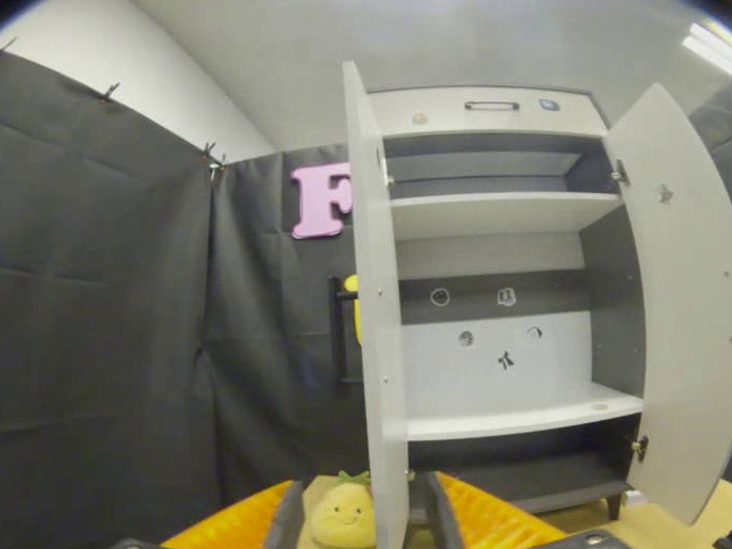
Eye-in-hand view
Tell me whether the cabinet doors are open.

Yes, the cabinet doors are open.

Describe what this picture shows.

A pale cabinet with open doors and mostly bare shelves stands in front of black curtains, with a pink letter hanging on the curtain and a smiling yellow plush toy near the bottom.

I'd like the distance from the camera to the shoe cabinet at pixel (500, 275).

The depth is 36.5 centimetres.

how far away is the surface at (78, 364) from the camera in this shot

I'd say 29.0 centimetres.

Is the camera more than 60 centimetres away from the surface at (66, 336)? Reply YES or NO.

NO

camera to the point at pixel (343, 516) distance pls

Around 29.0 centimetres.

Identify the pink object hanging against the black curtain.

It is a pink letter F.

